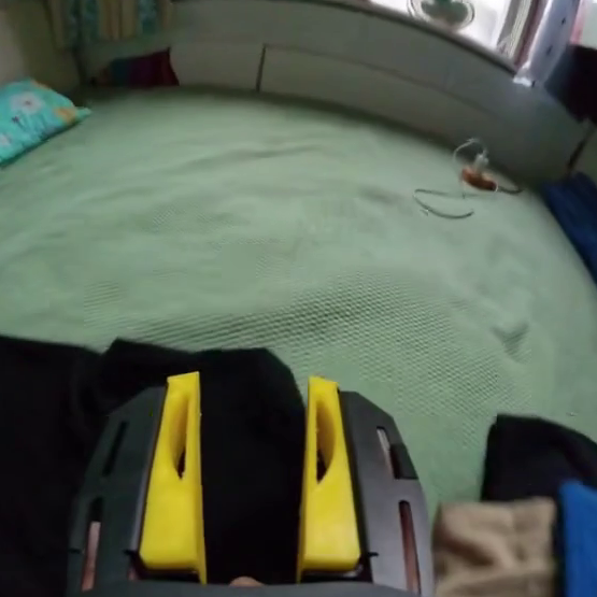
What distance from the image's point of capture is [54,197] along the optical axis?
20.59 inches

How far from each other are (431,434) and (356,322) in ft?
0.55

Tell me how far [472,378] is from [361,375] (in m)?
0.17

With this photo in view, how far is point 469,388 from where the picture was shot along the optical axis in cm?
35.6

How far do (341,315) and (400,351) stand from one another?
3.49 inches

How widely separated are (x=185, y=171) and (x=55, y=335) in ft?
1.46

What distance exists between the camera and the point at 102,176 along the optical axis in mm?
580

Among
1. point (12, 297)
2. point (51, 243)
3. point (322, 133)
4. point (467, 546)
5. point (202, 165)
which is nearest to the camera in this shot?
point (467, 546)

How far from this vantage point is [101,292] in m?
0.36

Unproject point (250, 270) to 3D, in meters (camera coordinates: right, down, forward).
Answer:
(-0.066, -0.040, 0.424)

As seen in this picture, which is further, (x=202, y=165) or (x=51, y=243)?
(x=202, y=165)

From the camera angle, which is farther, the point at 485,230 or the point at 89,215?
the point at 485,230

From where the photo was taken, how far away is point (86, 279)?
36.9 centimetres

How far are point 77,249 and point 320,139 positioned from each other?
73.2cm

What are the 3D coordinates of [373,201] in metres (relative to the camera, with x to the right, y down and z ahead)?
(0.161, -0.212, 0.648)

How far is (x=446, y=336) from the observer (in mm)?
411

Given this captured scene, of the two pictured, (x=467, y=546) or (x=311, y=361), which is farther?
(x=311, y=361)

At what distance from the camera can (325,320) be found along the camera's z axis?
1.266 ft

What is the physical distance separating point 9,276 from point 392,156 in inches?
39.06

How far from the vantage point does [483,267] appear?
22.35 inches

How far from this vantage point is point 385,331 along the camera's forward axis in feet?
1.29

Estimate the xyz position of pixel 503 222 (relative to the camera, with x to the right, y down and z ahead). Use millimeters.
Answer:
(580, -252, 772)

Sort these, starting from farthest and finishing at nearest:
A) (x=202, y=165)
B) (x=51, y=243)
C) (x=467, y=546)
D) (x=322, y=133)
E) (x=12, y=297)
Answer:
(x=322, y=133), (x=202, y=165), (x=51, y=243), (x=12, y=297), (x=467, y=546)
